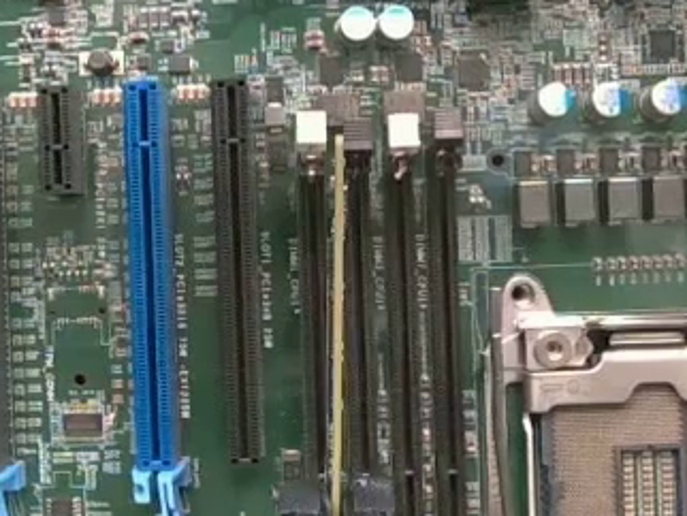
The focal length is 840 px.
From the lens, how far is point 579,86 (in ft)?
0.676

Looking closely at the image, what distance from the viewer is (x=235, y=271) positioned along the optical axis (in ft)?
0.640

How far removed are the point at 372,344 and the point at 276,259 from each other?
0.100 feet

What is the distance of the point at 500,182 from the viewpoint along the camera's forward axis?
20.5cm

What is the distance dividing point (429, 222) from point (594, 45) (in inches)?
2.31

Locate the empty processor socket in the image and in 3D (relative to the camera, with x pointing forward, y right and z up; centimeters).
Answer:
[647,474], at (20.7, 7.2, -5.1)

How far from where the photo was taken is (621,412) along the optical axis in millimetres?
205

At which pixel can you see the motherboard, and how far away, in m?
(82, 33), 0.199 m

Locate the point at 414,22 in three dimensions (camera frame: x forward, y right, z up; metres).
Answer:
(0.204, 0.017, 0.057)

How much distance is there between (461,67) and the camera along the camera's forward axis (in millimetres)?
204

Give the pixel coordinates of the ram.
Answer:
(340,355)

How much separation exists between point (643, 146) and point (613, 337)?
47 mm

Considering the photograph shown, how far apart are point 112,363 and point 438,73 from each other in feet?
0.347

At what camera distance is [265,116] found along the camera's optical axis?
0.662 ft

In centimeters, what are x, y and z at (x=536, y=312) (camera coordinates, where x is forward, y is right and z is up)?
(20.5, 4.6, -1.3)

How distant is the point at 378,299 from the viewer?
0.202 meters

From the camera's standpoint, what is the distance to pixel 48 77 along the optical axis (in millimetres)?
199

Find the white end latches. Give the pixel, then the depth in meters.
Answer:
(310, 122), 0.185 meters
